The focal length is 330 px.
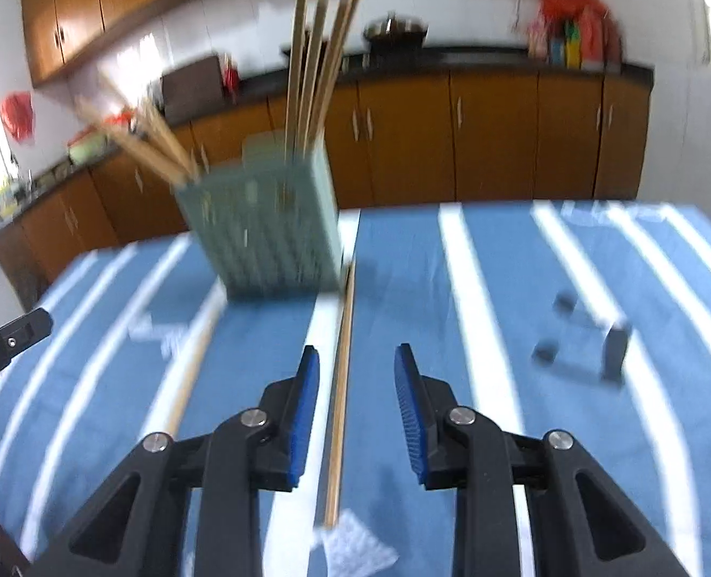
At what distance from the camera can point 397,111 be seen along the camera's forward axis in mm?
1213

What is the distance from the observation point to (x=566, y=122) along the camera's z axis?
1.157m

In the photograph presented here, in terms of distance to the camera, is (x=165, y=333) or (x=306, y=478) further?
(x=165, y=333)

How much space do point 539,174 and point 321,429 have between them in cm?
158.7

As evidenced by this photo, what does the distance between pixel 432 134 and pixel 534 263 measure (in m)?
1.152

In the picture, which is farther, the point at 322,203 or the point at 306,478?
the point at 322,203

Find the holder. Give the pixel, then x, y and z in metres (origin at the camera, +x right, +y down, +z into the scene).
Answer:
(273,236), at (-0.071, -0.044, 0.278)

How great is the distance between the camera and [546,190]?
1.399m

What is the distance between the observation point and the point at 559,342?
23.4cm

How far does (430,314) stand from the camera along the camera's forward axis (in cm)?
28.6

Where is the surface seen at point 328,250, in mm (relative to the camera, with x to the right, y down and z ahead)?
(-24, -33, 287)

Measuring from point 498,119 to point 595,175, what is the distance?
2.160ft

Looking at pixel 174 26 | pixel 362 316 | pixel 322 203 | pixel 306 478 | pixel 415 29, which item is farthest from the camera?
pixel 174 26

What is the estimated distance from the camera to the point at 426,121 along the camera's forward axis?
1.235m

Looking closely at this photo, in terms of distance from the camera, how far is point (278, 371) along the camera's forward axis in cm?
26.3

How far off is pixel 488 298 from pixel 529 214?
0.184m

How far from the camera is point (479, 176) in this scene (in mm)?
1381

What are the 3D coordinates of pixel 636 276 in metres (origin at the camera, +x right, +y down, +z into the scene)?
(0.311, -0.009, 0.268)
